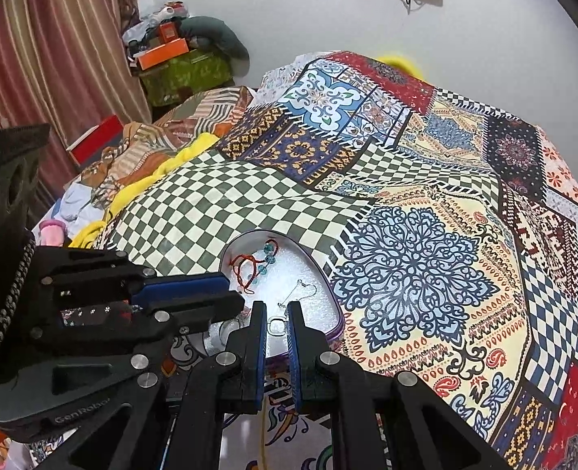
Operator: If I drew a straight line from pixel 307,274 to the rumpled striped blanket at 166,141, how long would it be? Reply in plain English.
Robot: The distance of pixel 307,274 from the rumpled striped blanket at 166,141 is about 82.3 centimeters.
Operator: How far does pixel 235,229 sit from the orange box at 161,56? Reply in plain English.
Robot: Measured point to point, the orange box at 161,56 and pixel 235,229 are 137.7 centimeters apart.
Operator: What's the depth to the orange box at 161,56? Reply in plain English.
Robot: Relative to the camera, the orange box at 161,56 sits at a depth of 97.8 centimeters.
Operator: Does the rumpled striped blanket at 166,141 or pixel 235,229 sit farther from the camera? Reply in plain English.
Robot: Given the rumpled striped blanket at 166,141 and pixel 235,229, the farther one from the lens is the rumpled striped blanket at 166,141.
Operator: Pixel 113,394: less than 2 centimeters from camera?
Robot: no
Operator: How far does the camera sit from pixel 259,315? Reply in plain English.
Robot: By my estimate, pixel 259,315 is 10.2 centimeters from the camera.
